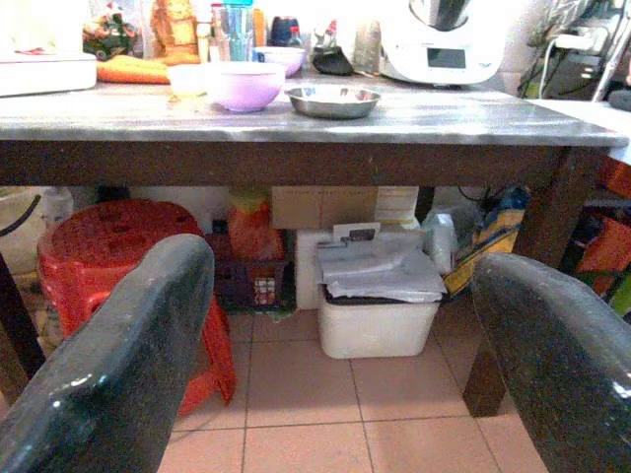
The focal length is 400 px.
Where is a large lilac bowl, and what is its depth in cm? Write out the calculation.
Pixel: (240, 86)
Opposite edges: (206, 87), (281, 87)
Apparent size = 281 - 206 = 75 px
Physical size ≈ 11.2 cm
Distance = focal length × physical size / apparent size = 400 × 11.2 / 75 = 59.7 cm
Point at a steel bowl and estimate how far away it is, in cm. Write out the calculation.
Pixel: (306, 103)
Opposite edges: (292, 102), (376, 102)
Apparent size = 376 - 292 = 84 px
Physical size ≈ 12.6 cm
Distance = focal length × physical size / apparent size = 400 × 12.6 / 84 = 60.0 cm
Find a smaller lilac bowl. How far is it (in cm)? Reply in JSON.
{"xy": [288, 56], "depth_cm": 93.6}
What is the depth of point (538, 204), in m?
0.708
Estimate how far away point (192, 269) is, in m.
0.084
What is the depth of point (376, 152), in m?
0.585
